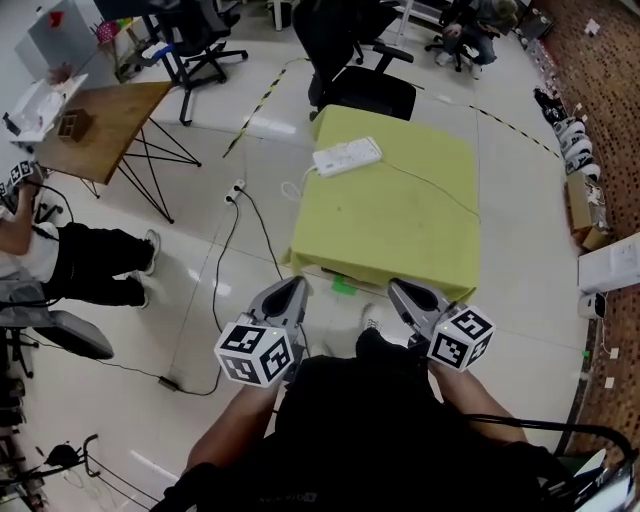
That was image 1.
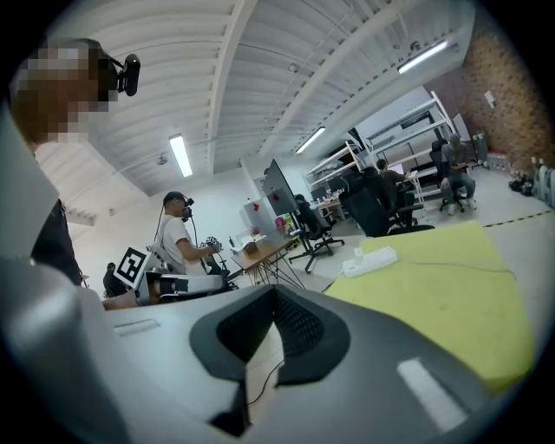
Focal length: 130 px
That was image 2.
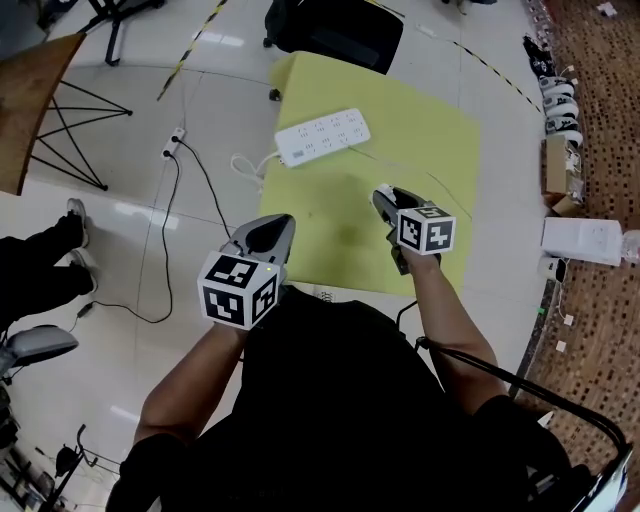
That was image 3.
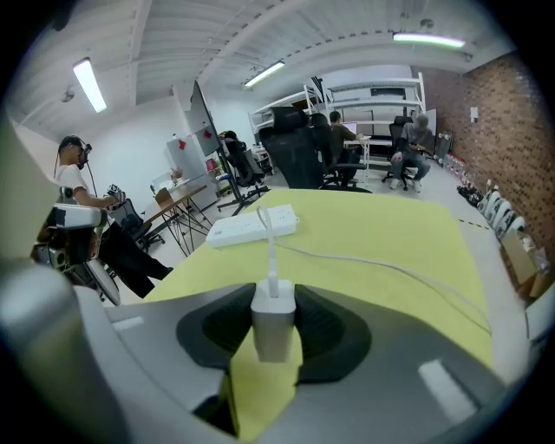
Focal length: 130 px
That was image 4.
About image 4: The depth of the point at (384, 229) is 0.2 meters.
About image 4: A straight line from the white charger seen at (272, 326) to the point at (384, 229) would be 0.3 meters long.
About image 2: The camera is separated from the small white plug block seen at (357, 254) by 0.4 meters.
